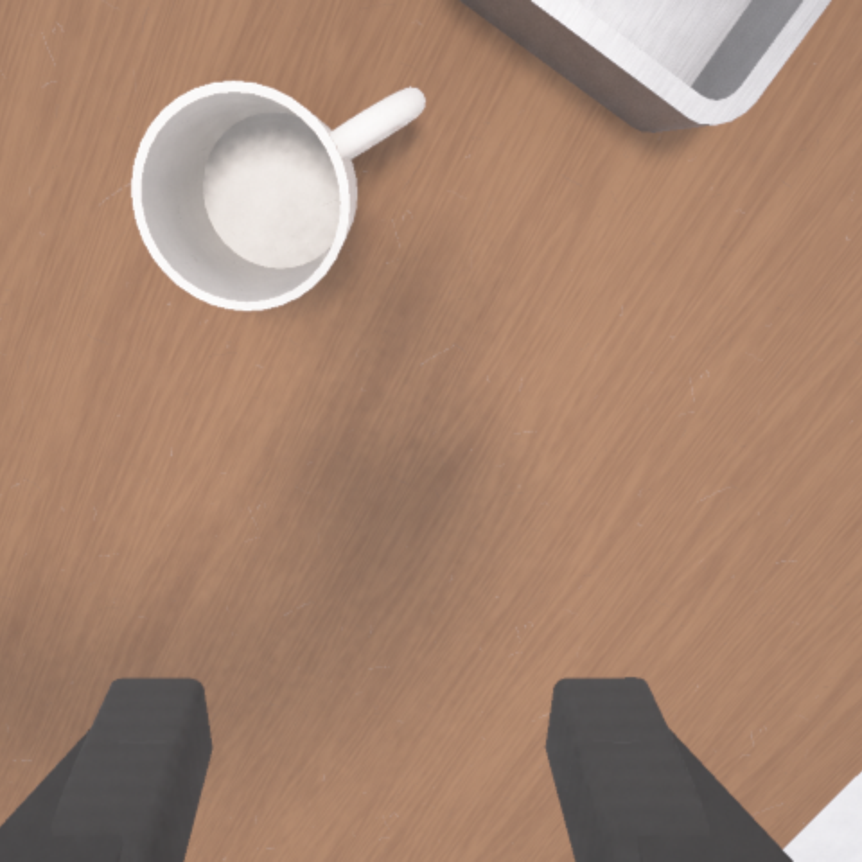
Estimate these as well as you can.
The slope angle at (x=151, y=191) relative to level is 90°.
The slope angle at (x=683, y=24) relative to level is 0°.
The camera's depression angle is 69°.
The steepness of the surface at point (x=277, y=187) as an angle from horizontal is 0°.
